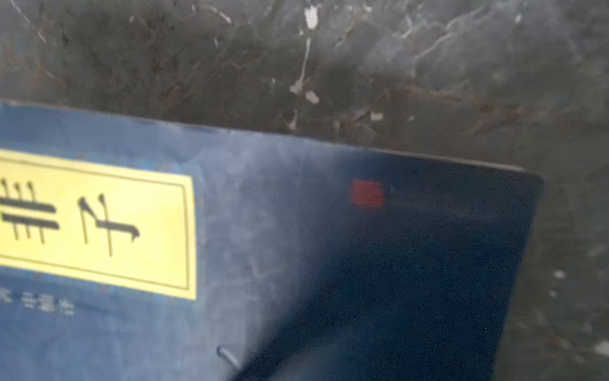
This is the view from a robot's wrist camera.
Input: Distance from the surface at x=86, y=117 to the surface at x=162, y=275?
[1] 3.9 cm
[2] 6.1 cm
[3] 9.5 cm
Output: 1
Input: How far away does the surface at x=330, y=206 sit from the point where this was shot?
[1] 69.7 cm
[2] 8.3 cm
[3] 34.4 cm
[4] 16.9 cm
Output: 2
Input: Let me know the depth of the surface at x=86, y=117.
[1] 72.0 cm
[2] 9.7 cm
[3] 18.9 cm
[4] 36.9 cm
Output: 2
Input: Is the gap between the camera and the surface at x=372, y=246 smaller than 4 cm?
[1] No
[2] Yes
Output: 1
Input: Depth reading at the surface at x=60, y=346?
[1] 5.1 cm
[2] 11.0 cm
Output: 2
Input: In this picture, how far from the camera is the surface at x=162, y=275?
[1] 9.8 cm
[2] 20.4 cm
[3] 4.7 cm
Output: 1
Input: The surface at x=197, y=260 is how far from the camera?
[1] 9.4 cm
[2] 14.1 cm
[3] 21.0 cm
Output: 1
